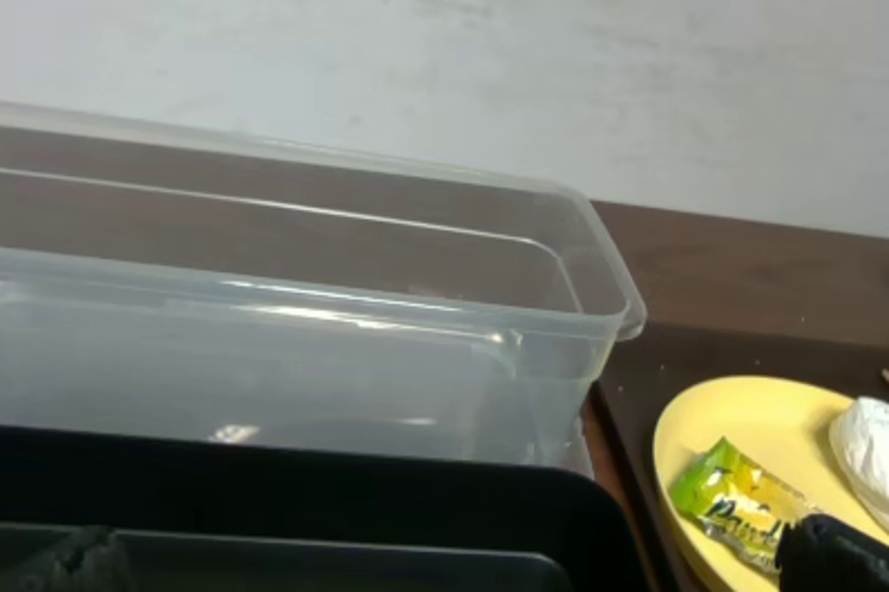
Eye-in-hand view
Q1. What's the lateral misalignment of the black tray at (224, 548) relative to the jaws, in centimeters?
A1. left by 8.4 cm

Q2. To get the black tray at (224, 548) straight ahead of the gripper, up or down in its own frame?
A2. down

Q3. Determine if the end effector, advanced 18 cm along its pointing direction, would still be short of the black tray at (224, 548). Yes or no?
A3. no

